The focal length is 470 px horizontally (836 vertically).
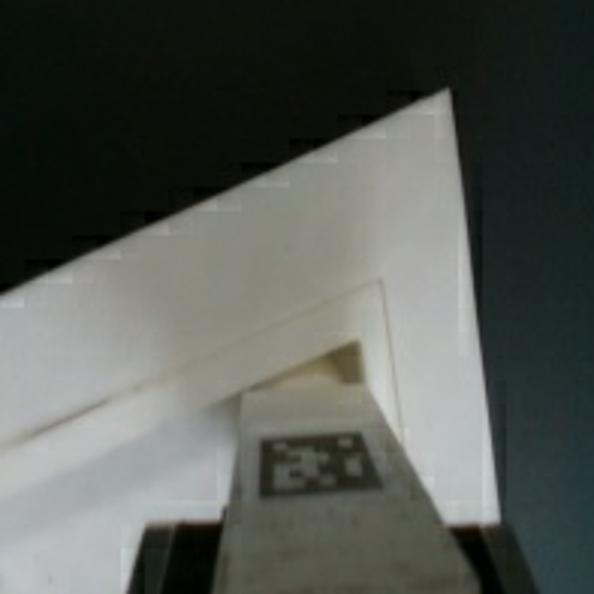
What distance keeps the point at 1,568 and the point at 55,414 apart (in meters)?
0.054

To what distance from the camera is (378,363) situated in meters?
0.113

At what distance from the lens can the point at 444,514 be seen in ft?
0.380

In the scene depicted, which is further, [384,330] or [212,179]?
[212,179]

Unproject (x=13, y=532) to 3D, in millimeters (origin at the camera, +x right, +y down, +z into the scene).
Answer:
(-87, 41, 146)

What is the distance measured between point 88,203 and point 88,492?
1.93 inches

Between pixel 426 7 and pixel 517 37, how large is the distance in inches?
1.00

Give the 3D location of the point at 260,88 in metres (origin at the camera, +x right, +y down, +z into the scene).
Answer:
(-0.010, -0.033, 0.135)

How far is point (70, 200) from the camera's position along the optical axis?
0.139 m

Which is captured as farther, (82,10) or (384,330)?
(82,10)

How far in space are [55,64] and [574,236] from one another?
0.150 meters

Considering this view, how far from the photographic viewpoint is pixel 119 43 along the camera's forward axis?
13.4cm

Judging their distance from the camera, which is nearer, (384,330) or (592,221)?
(384,330)

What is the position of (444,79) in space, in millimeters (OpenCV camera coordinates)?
(41, -34, 134)

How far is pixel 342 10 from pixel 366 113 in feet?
0.056

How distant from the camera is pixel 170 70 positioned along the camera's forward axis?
135 millimetres

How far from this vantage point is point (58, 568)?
0.147m

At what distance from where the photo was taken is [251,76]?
0.134 metres

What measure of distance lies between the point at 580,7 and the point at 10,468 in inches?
6.43

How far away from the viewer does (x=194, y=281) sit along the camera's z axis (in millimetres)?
111

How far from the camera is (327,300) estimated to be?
0.111 m
